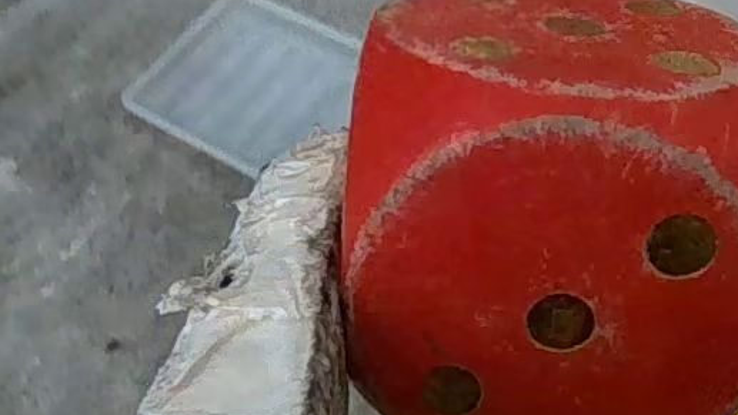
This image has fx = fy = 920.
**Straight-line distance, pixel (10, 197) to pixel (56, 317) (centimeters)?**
14.3 centimeters

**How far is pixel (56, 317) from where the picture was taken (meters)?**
0.814 meters

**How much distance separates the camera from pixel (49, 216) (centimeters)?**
87.4 centimeters

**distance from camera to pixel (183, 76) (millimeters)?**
940 millimeters

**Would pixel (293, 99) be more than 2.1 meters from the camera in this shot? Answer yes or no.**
no

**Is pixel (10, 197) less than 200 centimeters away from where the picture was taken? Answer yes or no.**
yes

